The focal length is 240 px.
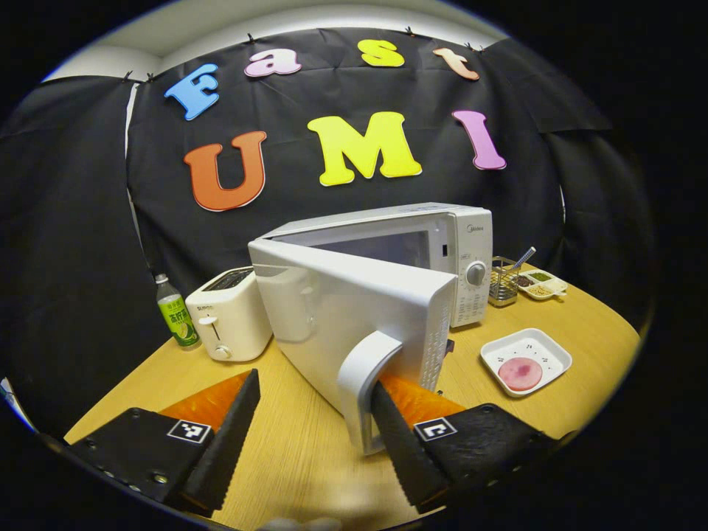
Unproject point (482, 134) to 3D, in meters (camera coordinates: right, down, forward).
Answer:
(0.513, -0.550, 0.659)

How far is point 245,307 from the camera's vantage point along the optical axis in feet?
1.182

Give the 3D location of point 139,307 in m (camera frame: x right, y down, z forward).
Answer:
(-0.720, 0.165, 0.538)

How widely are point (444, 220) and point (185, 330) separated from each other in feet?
1.809

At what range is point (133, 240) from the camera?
537mm

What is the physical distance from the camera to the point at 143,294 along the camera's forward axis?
562mm

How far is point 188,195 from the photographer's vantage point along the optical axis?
23.68 inches

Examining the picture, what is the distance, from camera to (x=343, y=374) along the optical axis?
124 mm

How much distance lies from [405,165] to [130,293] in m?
1.048

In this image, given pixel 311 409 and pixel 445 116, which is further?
pixel 445 116

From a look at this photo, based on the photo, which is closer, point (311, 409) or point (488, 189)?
point (311, 409)

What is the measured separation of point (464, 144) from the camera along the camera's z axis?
67.4cm

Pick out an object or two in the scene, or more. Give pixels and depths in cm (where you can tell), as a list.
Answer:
- green-labelled bottle [172, 313]: 36.1 cm
- white toaster [228, 313]: 33.5 cm
- wooden table [302, 450]

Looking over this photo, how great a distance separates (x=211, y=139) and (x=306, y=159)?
13.83 inches

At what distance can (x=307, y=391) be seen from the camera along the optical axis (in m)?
0.294

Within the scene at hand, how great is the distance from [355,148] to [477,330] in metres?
0.664

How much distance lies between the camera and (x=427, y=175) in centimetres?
70.8

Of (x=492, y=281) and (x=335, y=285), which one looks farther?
(x=492, y=281)
